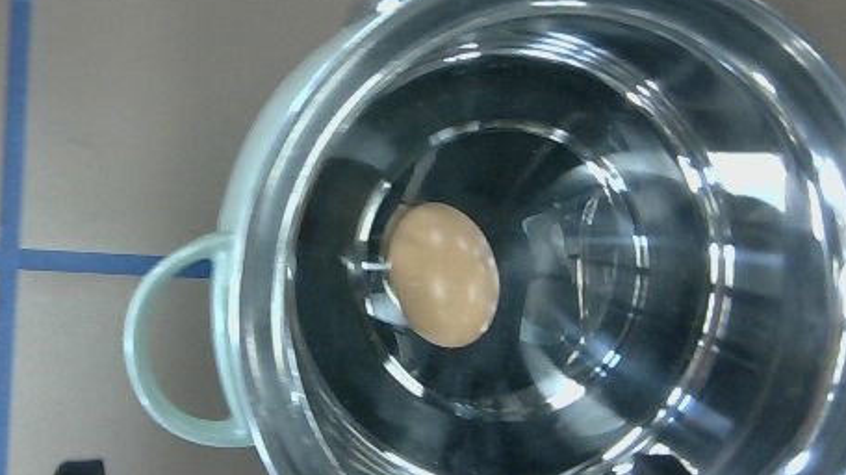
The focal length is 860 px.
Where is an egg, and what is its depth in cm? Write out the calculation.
Pixel: (442, 273)
Opposite edges: (442, 203), (442, 346)
Size in pixels = 346 - 203 = 143 px
Actual size ≈ 5.6 cm
Distance = focal length * actual size / size in pixels = 860 * 5.6 / 143 = 33.7 cm
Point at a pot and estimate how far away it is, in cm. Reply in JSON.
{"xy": [277, 360], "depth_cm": 27.7}
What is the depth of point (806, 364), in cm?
30.9
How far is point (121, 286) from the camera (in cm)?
39.5
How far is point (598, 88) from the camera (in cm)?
35.0
